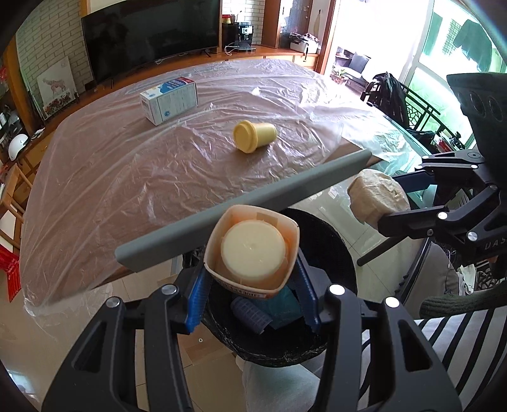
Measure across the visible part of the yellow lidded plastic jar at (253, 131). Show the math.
True size ≈ 3.2 cm
Edges: (247, 120), (261, 147)
Size in the image = √((261 - 247)² + (147 - 120)²) = 30 px
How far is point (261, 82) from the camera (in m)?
0.337
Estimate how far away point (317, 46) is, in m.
1.760
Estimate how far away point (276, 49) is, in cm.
174.8
